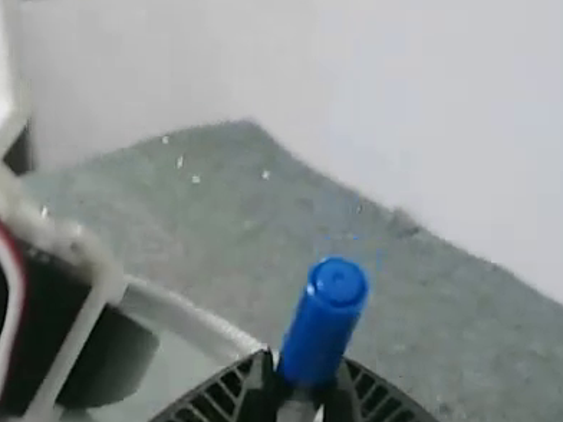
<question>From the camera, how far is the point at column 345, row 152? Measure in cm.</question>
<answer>65.6 cm.</answer>
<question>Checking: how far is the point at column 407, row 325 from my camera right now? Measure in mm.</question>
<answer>Looks like 429 mm.</answer>
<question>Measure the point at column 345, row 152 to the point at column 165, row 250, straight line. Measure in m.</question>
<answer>Best guess: 0.233 m.</answer>
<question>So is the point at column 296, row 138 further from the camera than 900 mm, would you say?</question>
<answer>No.</answer>
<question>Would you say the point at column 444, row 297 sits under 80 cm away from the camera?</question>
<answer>Yes.</answer>
